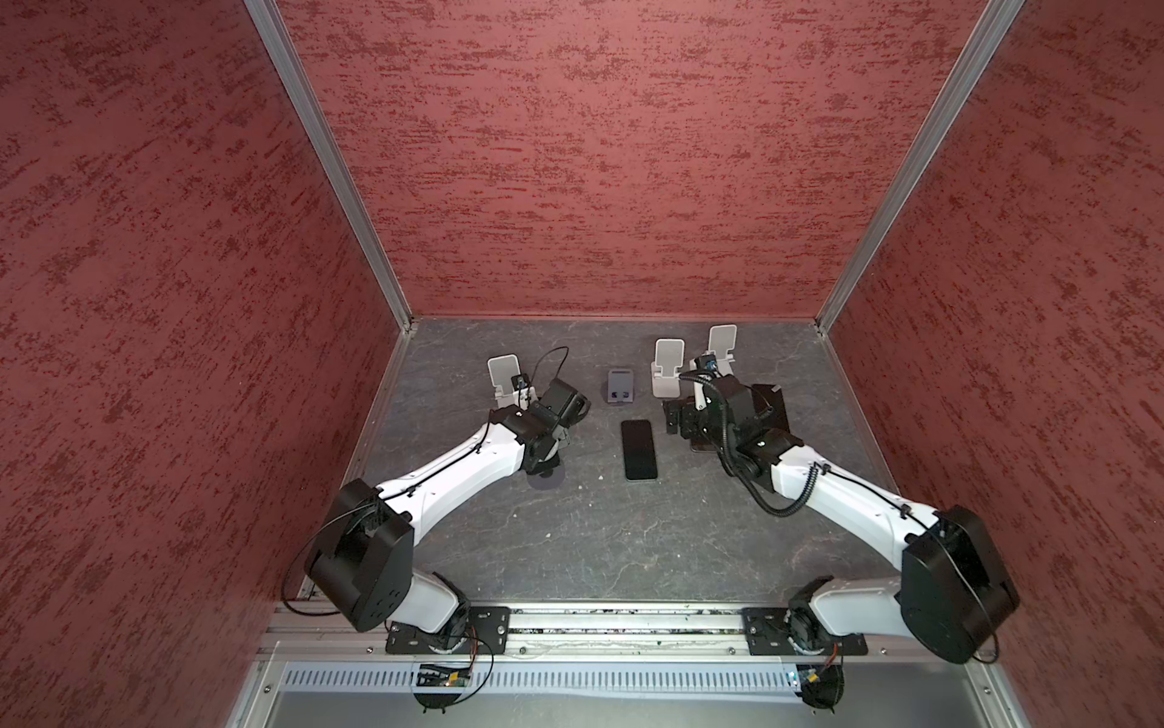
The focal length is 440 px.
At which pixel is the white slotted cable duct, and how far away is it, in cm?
(589, 685), 71.6 cm
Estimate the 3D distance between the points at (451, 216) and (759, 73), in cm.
69.0
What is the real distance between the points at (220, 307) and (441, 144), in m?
0.492
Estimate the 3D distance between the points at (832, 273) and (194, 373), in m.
1.315
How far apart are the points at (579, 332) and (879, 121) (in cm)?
79.6
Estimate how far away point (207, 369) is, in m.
0.635
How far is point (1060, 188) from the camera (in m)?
0.641
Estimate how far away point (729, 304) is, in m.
1.226
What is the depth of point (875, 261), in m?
1.060
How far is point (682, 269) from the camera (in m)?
1.127
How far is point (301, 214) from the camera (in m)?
0.836
